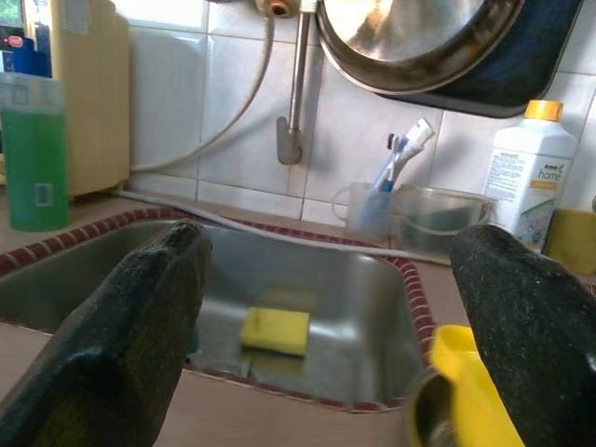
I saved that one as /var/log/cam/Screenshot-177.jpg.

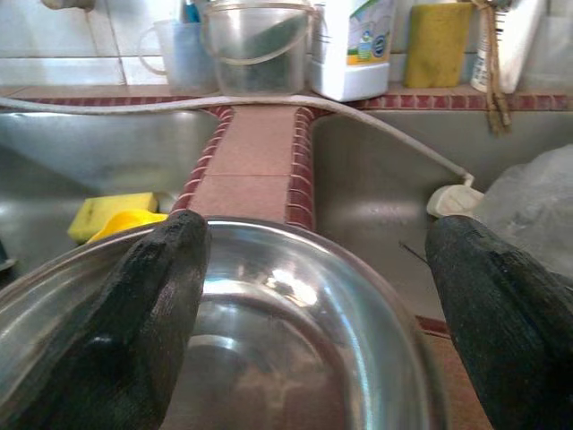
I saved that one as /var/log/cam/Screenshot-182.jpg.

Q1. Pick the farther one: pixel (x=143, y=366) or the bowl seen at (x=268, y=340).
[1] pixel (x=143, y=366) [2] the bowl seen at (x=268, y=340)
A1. 2

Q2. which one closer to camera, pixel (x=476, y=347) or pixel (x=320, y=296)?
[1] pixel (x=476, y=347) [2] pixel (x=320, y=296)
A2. 1

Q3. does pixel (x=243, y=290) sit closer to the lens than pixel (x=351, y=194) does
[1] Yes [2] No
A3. 1

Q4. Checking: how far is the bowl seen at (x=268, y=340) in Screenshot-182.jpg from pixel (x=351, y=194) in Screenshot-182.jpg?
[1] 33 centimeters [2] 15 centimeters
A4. 1

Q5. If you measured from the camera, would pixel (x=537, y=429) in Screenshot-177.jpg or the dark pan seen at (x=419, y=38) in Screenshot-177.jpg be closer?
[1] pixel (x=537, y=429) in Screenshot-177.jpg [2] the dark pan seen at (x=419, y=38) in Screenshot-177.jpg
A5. 1

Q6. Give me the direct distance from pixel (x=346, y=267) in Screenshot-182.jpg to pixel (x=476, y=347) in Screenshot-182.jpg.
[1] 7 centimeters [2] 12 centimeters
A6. 1

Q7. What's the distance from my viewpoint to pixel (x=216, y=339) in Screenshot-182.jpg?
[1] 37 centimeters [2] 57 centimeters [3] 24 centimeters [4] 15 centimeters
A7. 4

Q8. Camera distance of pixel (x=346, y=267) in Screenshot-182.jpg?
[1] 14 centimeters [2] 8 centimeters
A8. 1

